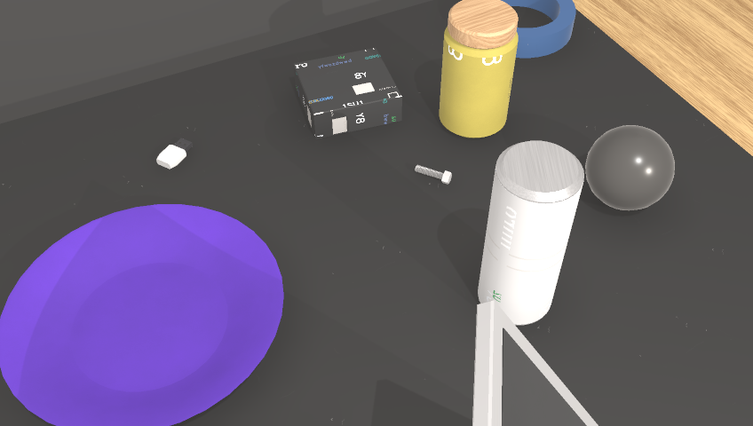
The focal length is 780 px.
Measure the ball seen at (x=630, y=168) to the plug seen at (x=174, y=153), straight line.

Straight-line distance, the ball seen at (x=630, y=168) to the plug seen at (x=174, y=153): 0.371 m.

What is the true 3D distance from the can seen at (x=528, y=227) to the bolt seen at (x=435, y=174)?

The straight-line distance between the can seen at (x=528, y=227) and the bolt seen at (x=435, y=174) is 0.184 m.

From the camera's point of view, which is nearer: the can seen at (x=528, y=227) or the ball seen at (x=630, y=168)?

Looking at the can seen at (x=528, y=227) and the ball seen at (x=630, y=168), what sits nearer the lens is the can.

